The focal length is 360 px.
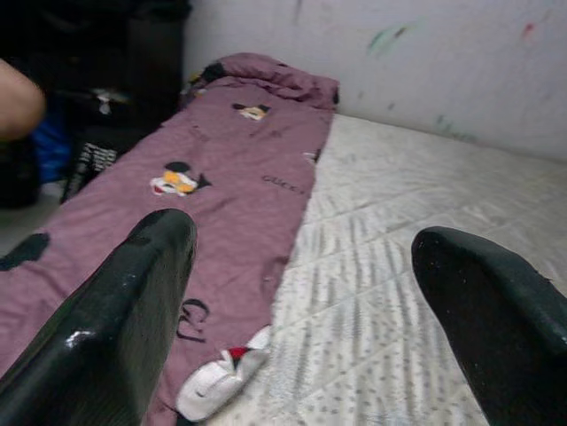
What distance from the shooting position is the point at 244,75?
125.9 cm

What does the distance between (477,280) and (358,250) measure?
61.1cm

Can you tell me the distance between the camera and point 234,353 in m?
0.410

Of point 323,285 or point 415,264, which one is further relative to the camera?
point 323,285

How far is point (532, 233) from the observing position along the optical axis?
2.737ft

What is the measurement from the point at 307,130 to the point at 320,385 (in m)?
0.758

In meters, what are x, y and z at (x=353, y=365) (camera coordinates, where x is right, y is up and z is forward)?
(0.091, -0.200, 0.469)

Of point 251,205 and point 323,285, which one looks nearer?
point 323,285

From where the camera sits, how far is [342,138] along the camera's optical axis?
3.701 feet

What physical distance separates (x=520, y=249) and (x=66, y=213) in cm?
90.9

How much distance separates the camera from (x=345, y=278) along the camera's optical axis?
606mm

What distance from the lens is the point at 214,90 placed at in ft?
3.967

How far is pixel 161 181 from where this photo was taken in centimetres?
73.6

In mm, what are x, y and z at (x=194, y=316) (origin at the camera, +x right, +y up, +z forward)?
(-119, -135, 468)

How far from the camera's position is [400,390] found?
1.475 ft

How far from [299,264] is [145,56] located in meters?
0.849

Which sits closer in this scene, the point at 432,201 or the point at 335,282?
the point at 335,282

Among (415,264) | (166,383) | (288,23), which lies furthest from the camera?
(288,23)

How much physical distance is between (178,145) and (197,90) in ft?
1.678

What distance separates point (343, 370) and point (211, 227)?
12.56 inches

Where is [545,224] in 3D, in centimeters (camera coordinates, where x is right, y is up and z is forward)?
(65.6, -2.6, 88.8)

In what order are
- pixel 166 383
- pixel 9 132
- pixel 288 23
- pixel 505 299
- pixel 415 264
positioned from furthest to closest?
pixel 288 23
pixel 9 132
pixel 166 383
pixel 415 264
pixel 505 299

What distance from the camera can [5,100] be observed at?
2.611 feet
